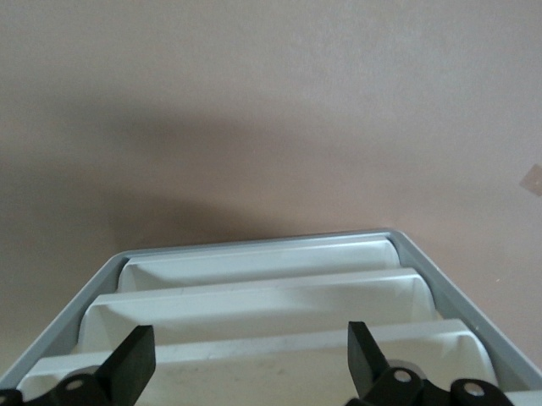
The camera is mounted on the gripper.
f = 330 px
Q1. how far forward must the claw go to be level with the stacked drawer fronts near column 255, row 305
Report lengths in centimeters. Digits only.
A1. 8.4

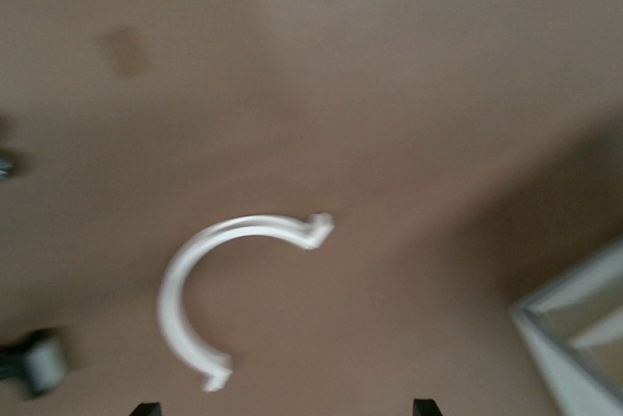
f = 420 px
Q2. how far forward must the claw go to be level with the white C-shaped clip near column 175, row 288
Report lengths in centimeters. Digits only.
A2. 19.9

